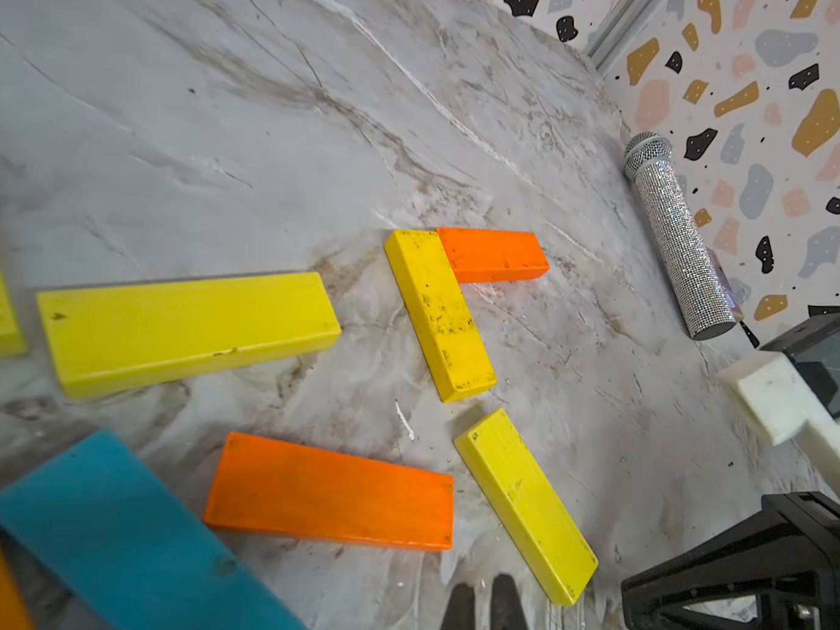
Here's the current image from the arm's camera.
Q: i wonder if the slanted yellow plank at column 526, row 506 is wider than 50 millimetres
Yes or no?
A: no
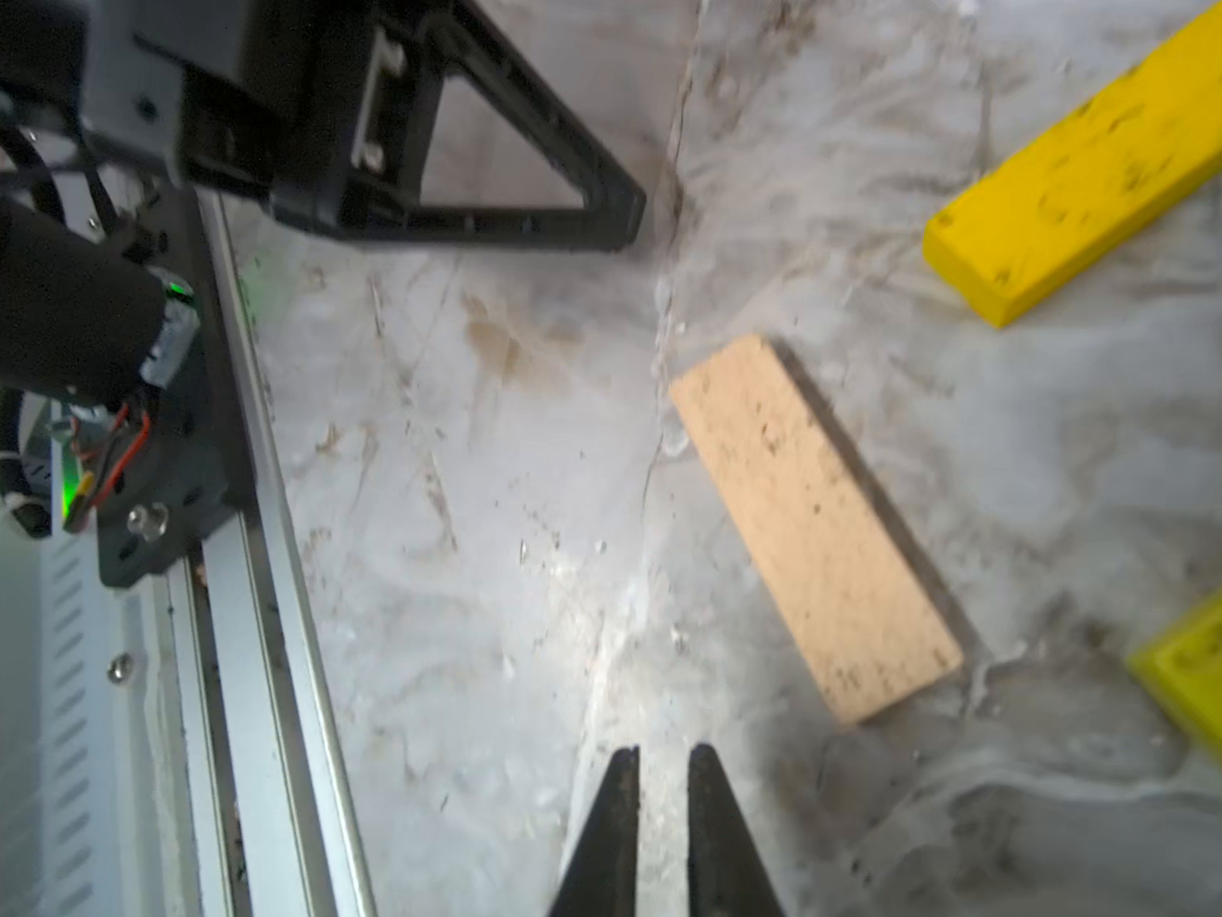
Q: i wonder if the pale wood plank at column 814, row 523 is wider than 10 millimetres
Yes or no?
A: yes
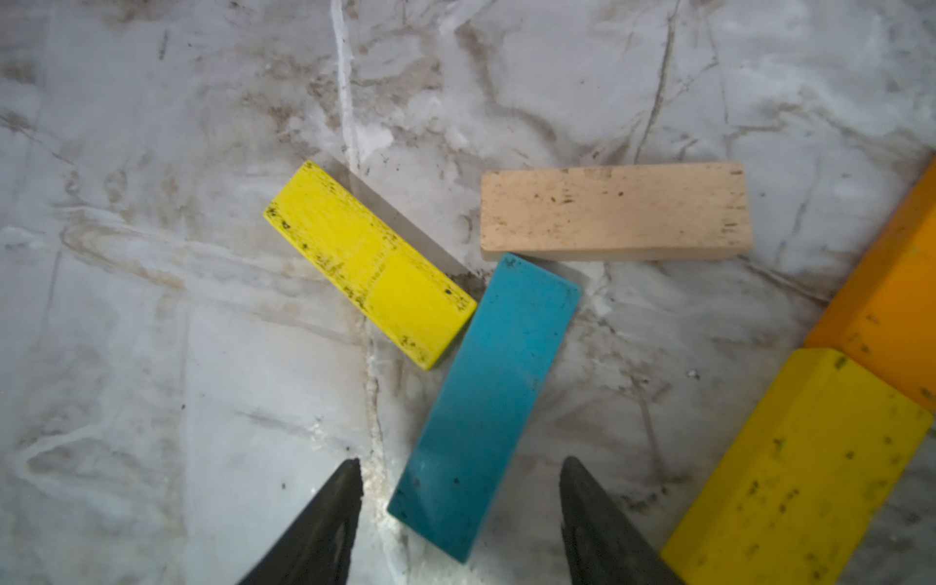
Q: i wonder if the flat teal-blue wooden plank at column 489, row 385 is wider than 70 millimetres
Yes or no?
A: no
